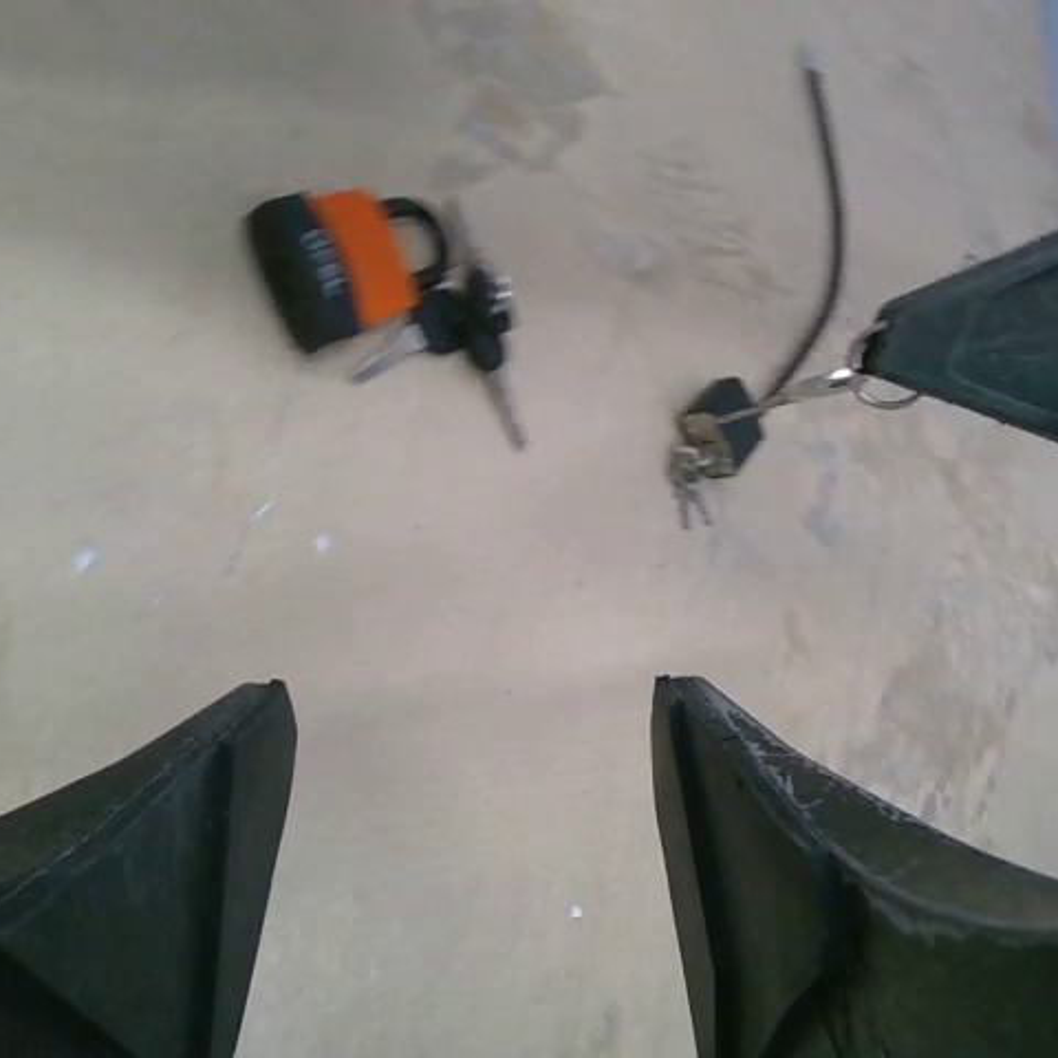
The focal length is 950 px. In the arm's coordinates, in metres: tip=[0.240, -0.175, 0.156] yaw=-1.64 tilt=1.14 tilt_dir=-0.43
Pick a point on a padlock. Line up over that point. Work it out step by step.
Padlock: at (344, 285)
Spot straight below the gripper: (166, 704)
Gap right in the picture: about 0.035 m
Gap up in the picture: about 0.126 m
Picture right, in the arm's axes = (cos(yaw), sin(yaw)) = (cos(-1.64), sin(-1.64)) = (-0.069, -0.998)
Picture up, in the arm's axes = (-sin(yaw), cos(yaw)) = (0.998, -0.069)
Move = gap right * picture right + gap up * picture up = 0.035 * (-0.069, -0.998) + 0.126 * (0.998, -0.069) = (0.123, -0.044) m
Goal = tip + move = (0.240, -0.175) + (0.123, -0.044) = (0.363, -0.219) m
Distance to move = sqrt(0.123^2 + (-0.044)^2) = 0.131 m
Already lined up (within 0.02 m)? 0.131 >= 0.02, so no
